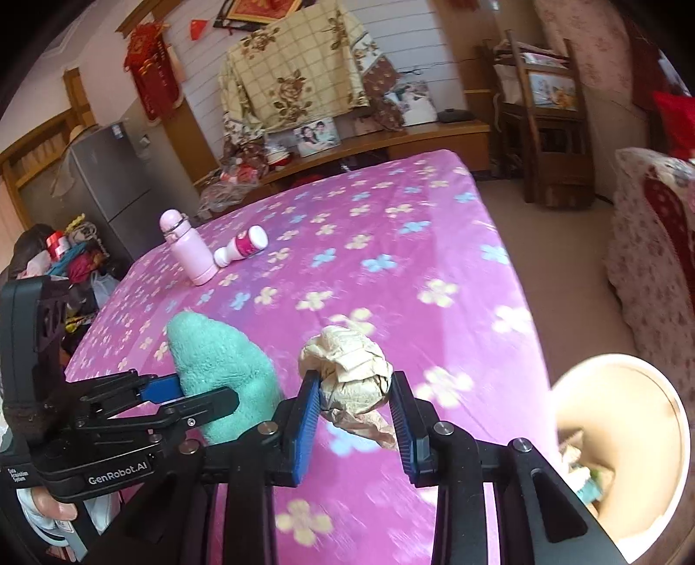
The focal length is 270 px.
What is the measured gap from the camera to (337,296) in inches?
12.32

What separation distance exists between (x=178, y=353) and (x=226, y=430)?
58mm

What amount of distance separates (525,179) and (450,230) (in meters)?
1.146

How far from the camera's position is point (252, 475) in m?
0.056

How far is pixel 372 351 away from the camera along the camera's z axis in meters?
0.113

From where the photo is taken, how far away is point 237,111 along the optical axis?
3.840ft

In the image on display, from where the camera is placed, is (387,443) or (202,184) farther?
(202,184)

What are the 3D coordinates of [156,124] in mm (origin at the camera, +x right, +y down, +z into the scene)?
(-1527, -1426, 1283)

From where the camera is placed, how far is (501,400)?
0.167 m

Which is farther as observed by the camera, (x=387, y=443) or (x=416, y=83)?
(x=416, y=83)

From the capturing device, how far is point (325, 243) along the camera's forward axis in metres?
0.420

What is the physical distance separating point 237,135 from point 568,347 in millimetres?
1874

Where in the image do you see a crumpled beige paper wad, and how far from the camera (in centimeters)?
[347, 370], 10.4 centimeters

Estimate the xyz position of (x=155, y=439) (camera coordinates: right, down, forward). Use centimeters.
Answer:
(-9.3, 6.3, 8.9)

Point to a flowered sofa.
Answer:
(651, 243)

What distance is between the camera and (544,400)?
153mm

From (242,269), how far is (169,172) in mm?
2085

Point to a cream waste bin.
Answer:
(625, 417)

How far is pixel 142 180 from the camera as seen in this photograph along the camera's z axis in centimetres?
144.8

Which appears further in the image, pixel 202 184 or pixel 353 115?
pixel 202 184
